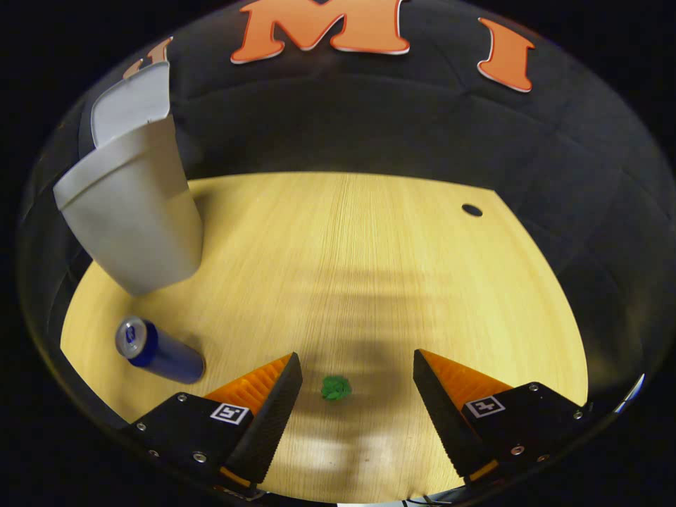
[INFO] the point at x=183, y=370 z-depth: 15 cm
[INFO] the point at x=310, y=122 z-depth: 45 cm
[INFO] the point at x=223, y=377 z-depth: 18 cm
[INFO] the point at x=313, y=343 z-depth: 22 cm
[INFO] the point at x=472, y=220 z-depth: 40 cm
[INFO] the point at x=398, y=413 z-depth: 16 cm
